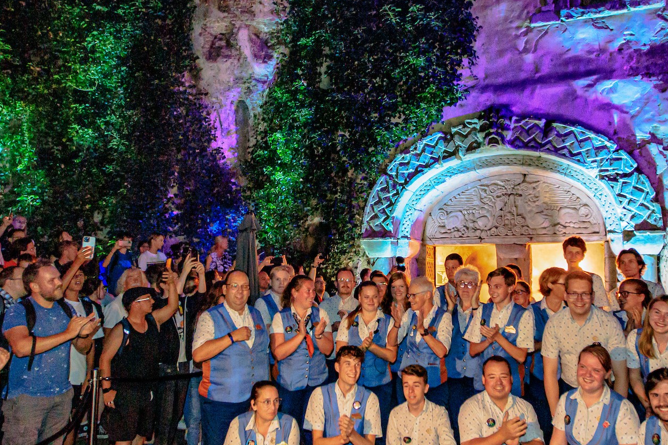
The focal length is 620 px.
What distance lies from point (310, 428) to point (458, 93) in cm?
651

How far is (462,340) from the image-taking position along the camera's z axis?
17.8ft

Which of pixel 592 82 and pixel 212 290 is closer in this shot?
pixel 212 290

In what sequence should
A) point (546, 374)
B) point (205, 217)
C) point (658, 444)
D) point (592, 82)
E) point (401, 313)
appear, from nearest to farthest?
point (658, 444) < point (546, 374) < point (401, 313) < point (592, 82) < point (205, 217)

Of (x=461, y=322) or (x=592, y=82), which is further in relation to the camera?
(x=592, y=82)

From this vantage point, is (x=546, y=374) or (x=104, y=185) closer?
(x=546, y=374)

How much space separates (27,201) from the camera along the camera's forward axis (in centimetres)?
1169

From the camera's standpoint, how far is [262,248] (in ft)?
35.7

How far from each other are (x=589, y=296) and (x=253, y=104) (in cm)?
782

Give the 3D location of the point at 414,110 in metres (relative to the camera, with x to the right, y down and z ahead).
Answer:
(1.30, -1.78, 9.78)

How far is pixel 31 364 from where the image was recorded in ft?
14.9

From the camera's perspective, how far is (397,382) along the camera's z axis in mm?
5724

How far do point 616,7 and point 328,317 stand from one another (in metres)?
6.26

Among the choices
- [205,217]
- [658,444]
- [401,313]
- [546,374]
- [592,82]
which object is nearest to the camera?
[658,444]

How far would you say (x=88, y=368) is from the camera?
221 inches

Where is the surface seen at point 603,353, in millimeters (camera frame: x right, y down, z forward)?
(1708, 828, 3754)

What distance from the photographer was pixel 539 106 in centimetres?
910

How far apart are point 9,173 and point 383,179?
6959 millimetres

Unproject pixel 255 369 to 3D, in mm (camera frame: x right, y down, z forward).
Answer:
(-626, 1194, 5028)

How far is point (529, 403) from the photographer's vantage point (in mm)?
4307

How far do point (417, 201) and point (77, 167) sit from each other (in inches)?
252

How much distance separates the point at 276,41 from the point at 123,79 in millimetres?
2985

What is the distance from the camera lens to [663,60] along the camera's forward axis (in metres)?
8.40
